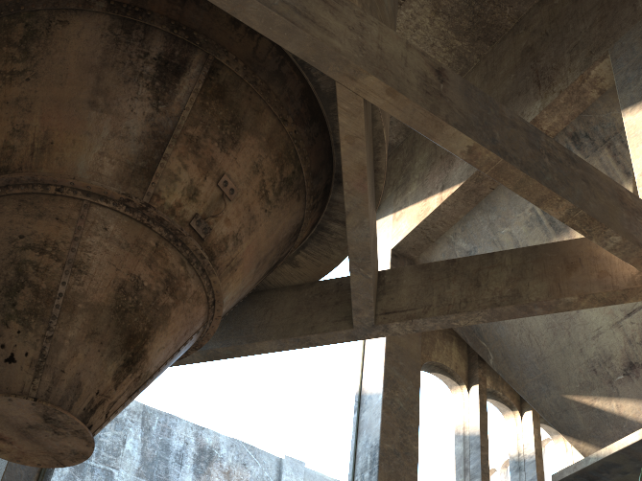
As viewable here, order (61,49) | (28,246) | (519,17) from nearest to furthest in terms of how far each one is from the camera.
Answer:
(28,246) < (61,49) < (519,17)

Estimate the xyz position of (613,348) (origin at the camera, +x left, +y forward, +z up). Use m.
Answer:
(-3.47, 9.76, -1.27)

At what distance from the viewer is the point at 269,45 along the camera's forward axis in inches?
241

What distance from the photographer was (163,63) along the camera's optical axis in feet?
18.7

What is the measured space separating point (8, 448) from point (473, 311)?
375 cm

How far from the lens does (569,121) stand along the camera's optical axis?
10.0m

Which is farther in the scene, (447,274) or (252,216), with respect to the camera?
(447,274)

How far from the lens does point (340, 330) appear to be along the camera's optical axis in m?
7.39

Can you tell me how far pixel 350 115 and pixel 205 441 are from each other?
47.7 m

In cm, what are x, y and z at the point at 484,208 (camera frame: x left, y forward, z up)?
(-213, 1101, 42)

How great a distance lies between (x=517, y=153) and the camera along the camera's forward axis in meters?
6.04

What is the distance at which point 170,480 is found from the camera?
48627mm

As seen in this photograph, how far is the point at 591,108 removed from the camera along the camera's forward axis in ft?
32.2

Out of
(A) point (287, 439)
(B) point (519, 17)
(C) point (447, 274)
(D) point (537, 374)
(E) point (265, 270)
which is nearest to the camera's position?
(E) point (265, 270)

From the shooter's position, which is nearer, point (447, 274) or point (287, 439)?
point (447, 274)

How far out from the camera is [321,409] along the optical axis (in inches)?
1107

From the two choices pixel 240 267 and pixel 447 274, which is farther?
pixel 447 274

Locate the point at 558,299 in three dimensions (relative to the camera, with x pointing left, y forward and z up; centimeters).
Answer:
(-195, 682, -48)

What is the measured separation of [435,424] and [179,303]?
82.3 ft

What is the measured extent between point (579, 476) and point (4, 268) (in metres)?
7.19

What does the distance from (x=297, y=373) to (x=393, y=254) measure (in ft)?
56.9

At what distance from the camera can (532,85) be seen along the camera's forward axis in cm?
1045

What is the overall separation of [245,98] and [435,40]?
6.63 m
